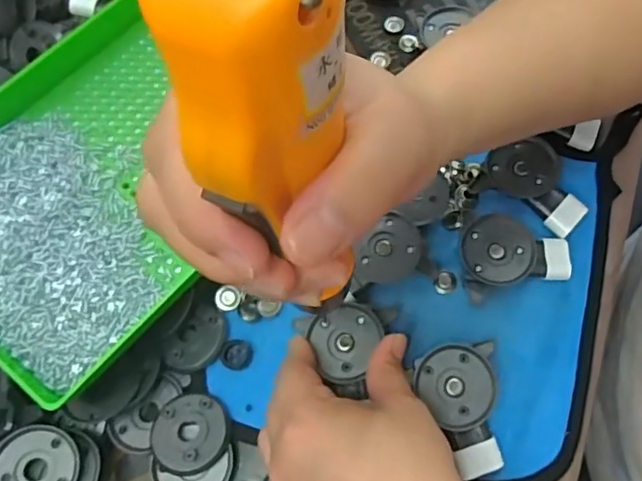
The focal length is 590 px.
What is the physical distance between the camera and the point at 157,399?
34.6 cm

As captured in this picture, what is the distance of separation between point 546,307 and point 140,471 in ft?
0.808

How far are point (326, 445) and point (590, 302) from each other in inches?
7.08

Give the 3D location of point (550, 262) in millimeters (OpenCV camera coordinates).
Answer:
(135, 13, 335)

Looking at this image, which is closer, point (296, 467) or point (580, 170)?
point (296, 467)

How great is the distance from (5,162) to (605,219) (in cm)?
34.5

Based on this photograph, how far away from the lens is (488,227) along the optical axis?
331 mm

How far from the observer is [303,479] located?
0.246 metres

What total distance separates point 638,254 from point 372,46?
25.1 cm

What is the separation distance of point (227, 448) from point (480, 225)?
18.6 centimetres

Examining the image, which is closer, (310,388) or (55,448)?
(310,388)

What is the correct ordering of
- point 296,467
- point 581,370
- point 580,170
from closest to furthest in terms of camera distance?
point 296,467 → point 581,370 → point 580,170

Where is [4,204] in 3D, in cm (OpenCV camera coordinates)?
(-16.9, -2.0, 33.3)

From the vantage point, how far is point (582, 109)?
0.883 feet

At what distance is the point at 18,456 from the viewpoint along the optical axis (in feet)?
1.064

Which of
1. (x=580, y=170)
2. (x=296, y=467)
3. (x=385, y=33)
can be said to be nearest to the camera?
(x=296, y=467)

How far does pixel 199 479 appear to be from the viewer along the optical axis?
0.329 metres

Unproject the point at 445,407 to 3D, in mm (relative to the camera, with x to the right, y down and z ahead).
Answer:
(64, 85, 300)

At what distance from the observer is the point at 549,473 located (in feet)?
0.975

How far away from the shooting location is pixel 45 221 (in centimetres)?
33.6

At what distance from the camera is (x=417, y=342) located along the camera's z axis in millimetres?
337

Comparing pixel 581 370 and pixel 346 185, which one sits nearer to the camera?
pixel 346 185

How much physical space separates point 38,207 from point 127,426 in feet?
0.427
